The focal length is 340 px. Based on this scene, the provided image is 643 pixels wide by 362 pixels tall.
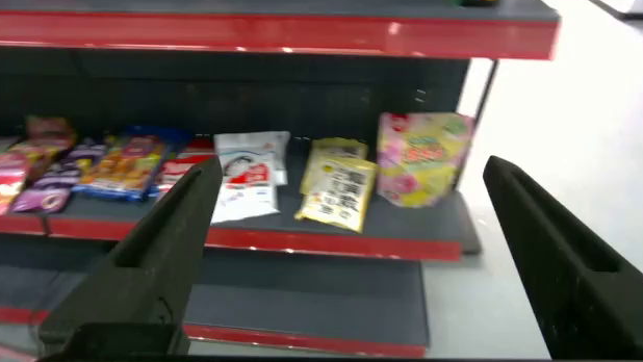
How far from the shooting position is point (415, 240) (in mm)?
687

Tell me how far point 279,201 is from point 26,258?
3.233 ft

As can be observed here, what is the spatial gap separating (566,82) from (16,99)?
2.52m

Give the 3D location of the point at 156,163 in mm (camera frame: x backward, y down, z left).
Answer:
(-817, -40, 387)

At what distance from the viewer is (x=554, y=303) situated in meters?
0.09

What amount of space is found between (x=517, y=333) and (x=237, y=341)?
33.56 inches

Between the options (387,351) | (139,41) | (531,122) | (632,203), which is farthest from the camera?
(531,122)

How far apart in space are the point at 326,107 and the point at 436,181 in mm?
316

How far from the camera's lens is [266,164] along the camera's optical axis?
2.556 ft

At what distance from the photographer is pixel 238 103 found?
0.86 metres

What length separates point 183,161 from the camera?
79.9 cm

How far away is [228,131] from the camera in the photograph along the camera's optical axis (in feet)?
3.03

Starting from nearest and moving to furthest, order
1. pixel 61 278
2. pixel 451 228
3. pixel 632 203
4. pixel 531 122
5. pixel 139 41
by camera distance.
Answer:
1. pixel 139 41
2. pixel 451 228
3. pixel 61 278
4. pixel 632 203
5. pixel 531 122

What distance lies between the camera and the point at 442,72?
29.64 inches

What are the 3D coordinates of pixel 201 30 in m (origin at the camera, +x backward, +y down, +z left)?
(-0.412, -0.180, 0.142)

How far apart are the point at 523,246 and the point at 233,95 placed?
32.28 inches

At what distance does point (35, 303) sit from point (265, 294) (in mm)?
693

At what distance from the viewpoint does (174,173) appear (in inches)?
30.81

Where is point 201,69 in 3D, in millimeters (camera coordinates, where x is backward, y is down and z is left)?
(-799, -259, 276)

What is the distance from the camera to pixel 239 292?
1.06 metres

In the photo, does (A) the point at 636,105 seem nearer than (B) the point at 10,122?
No

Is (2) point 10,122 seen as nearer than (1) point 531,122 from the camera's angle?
Yes

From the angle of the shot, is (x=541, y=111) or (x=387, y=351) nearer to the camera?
(x=387, y=351)
